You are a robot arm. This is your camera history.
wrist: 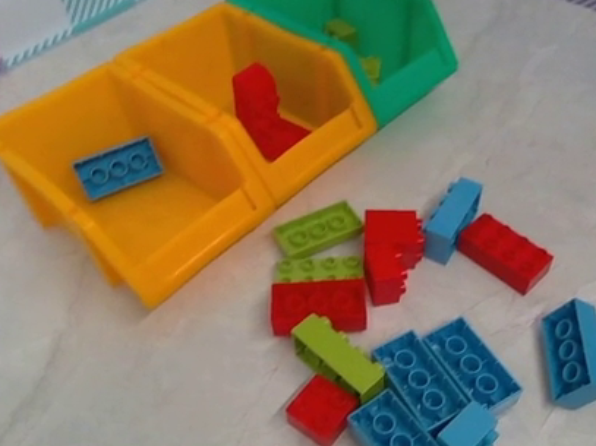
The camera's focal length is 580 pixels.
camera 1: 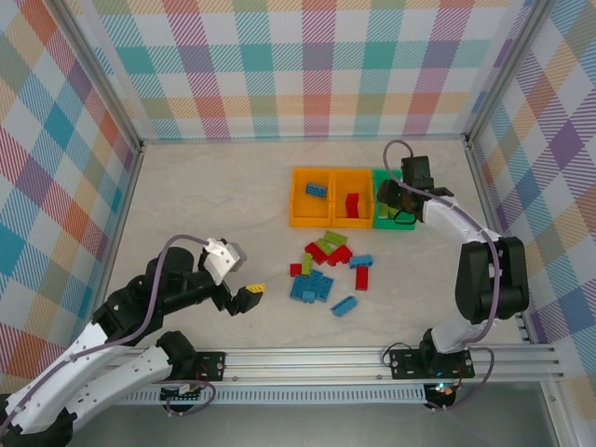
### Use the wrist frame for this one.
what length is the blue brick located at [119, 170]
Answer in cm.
~6.4 centimetres

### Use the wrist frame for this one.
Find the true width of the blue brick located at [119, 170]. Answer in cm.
~3.2 centimetres

